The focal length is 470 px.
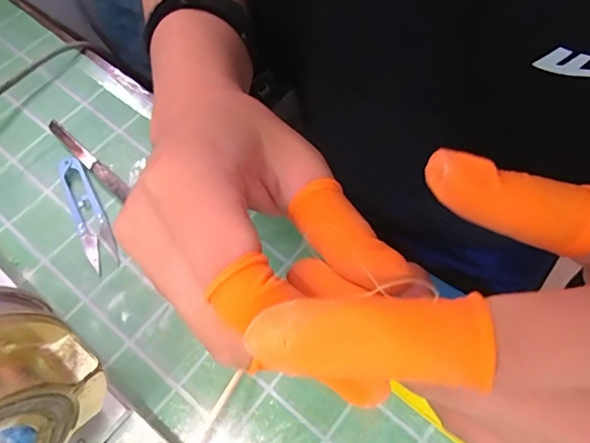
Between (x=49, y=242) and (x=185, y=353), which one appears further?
(x=49, y=242)

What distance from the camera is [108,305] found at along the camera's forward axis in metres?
0.343

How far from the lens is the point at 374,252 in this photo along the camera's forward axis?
15.3cm

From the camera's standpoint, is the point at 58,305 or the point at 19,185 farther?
the point at 19,185

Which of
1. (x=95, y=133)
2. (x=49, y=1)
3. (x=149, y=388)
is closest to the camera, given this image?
(x=149, y=388)

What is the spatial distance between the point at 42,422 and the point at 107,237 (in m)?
0.195

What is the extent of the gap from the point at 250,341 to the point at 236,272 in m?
0.023

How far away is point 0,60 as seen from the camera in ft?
1.456

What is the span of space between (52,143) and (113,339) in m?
0.182

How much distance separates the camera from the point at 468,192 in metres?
0.136

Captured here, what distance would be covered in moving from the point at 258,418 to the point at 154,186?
21.2 cm

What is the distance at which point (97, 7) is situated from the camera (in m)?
0.682

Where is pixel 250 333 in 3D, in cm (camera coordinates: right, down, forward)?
(-1.1, 2.8, 11.9)

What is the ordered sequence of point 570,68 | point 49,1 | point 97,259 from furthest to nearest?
point 49,1 → point 97,259 → point 570,68

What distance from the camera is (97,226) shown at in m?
0.366

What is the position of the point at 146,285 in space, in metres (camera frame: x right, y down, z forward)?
(-0.110, 0.048, 0.349)

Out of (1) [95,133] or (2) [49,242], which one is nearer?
(2) [49,242]

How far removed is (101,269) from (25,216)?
0.082 metres

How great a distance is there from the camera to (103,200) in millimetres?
376

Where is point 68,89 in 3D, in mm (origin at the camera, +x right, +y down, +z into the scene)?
(-204, -118, 426)

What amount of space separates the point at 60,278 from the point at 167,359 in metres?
0.104

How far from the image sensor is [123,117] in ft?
1.356

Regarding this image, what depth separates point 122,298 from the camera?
1.132ft
